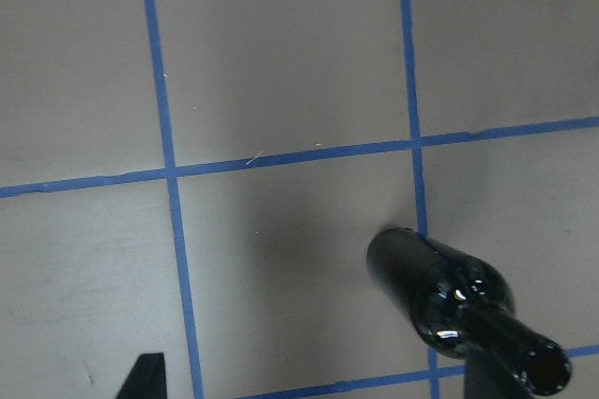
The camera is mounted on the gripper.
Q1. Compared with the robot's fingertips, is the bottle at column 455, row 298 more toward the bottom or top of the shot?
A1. The bottle at column 455, row 298 is nearer the top of the shot than the robot's fingertips.

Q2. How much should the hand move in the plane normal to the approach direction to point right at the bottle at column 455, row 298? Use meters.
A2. In the end effector's frame, pointing the fingers straight at the bottle at column 455, row 298 calls for a shift of 0.106 m to the right and 0.032 m down.

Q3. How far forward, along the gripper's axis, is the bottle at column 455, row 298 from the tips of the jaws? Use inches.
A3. The gripper's remaining advance to be level with the bottle at column 455, row 298 is 6.2 in.

